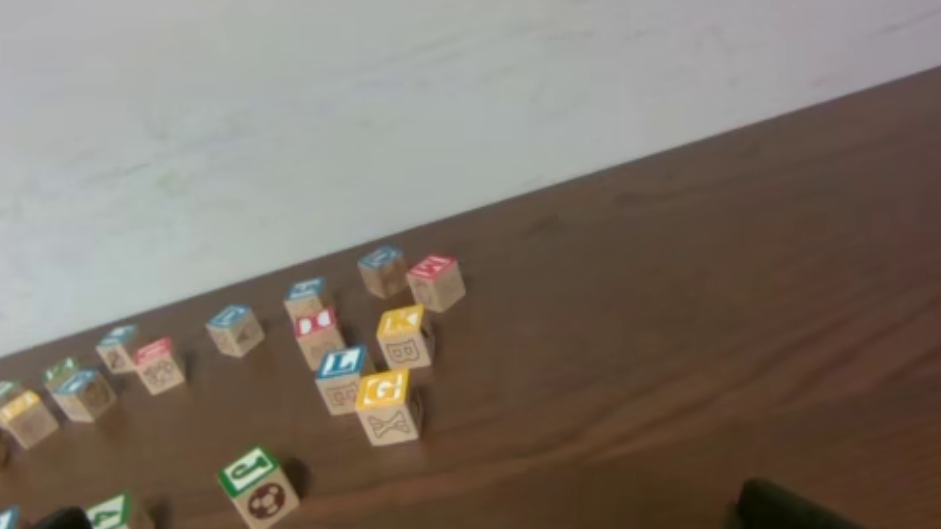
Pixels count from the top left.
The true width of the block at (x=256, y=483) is 0.028 metres.
